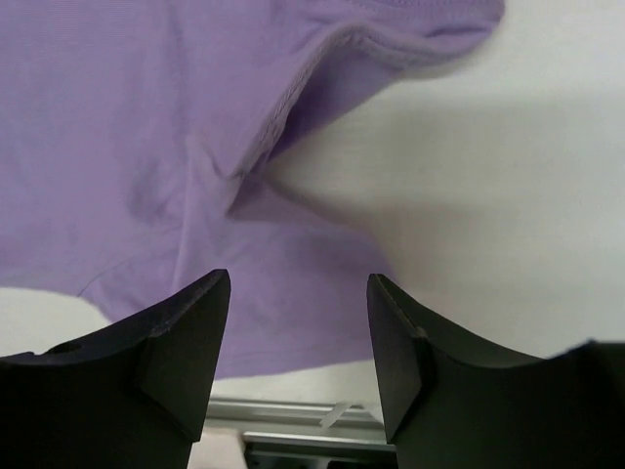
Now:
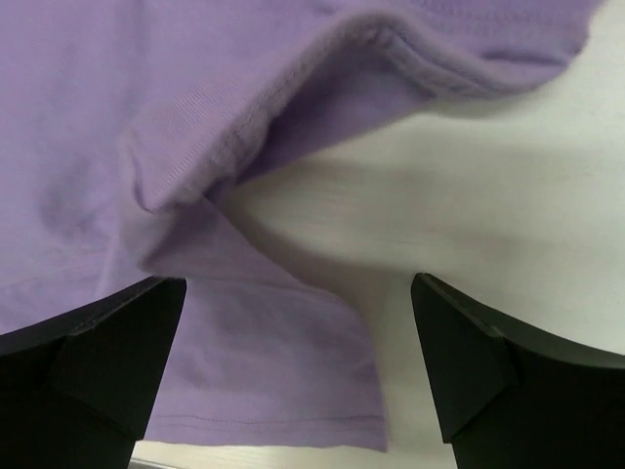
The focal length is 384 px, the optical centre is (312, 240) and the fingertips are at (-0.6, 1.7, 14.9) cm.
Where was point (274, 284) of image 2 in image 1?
[311, 232]
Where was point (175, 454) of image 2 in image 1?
[254, 387]
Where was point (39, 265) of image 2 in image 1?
[130, 249]
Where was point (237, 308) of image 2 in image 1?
[285, 256]
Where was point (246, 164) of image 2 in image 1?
[276, 142]
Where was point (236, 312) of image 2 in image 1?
[284, 259]
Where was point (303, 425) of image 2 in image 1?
[347, 343]
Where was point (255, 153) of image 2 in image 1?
[281, 133]
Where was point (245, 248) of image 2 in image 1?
[286, 207]
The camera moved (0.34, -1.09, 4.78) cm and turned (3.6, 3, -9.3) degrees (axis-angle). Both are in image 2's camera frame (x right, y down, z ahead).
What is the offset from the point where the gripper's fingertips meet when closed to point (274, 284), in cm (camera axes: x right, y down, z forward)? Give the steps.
Match in image 1: (311, 232)
Lens distortion: small
Corrected for the turn = (311, 232) rotated by (-3.6, -3, 9.3) degrees = (290, 254)
Disparity in y = 254 - 284 = -30 px
Pixels from centre = 254 - 240 = 14 px
Depth = (focal length · move down - pixels from centre · move ahead) / disparity = (384 · (-1.09) - 14 · 4.78) / (-30) = (-418.56 - 66.92) / (-30) = -485.48 / (-30) = 16.2 cm
Right of the camera = (x - centre x) · depth / focal length = (274 - 312) · 16.2 / 384 = -1.6 cm
Down from the camera = (y - centre y) · depth / focal length = (284 - 240) · 16.2 / 384 = 1.9 cm
From the fingertips = (right, down, depth) - fingertips = (-1.6, 1.9, 16.2) - (-0.6, 1.7, 14.9) = (-1.0, 0.2, 1.3) cm
Is that point where the fingertips would close? maybe
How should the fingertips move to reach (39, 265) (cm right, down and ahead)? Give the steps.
Match in image 1: (130, 249)
Lens distortion: small
Corrected for the turn = (130, 249) rotated by (-3.6, -3, 9.3) degrees = (104, 242)
Disparity in x = 104 - 39 = 65 px
Pixels from centre = 104 - 312 = -208 px
Depth = (focal length · move right - pixels from centre · move ahead) / disparity = (384 · 0.34 - (-208) · 4.78) / 65 = (130.56 - (-994.24)) / 65 = 1124.8 / 65 = 17.3 cm
Right of the camera ≈ -12.5 cm
Down from the camera ≈ 1.1 cm
From the fingertips = (right, down, depth) - fingertips = (-12.5, 1.1, 17.3) - (-0.6, 1.7, 14.9) = (-11.9, -0.6, 2.4) cm
Is that point where the fingertips would close? no
